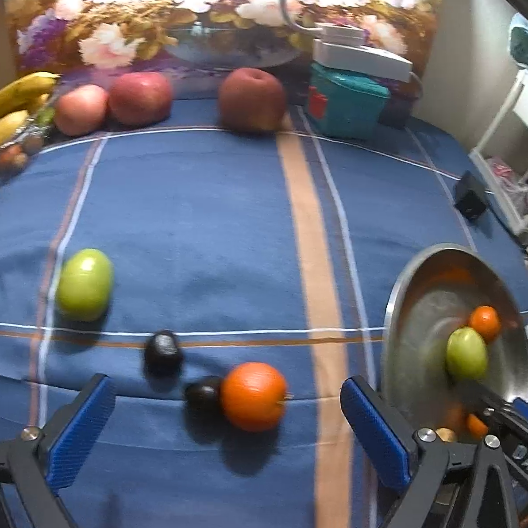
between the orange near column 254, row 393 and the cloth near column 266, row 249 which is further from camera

the cloth

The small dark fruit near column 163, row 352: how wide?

2.4 cm

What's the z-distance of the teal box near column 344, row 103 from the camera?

22.4 cm

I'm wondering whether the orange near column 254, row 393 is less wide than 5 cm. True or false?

true

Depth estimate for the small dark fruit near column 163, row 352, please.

15.6 cm

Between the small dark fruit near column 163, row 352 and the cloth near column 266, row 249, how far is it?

10.6 cm

